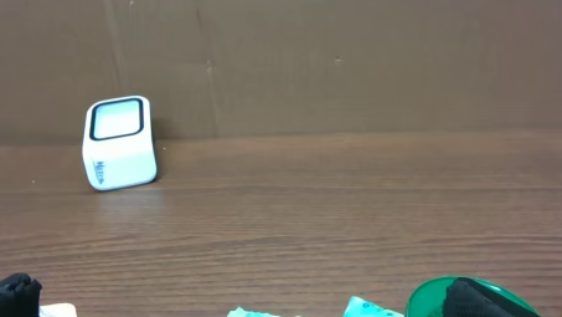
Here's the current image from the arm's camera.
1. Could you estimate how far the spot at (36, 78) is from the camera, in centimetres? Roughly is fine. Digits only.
64
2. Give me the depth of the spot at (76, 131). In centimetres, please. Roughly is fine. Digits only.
68
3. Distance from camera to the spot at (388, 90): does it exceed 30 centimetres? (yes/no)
yes
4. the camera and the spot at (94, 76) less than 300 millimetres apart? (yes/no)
no
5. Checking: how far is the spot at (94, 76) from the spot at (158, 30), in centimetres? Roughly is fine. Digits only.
14
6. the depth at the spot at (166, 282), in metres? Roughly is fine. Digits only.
0.36
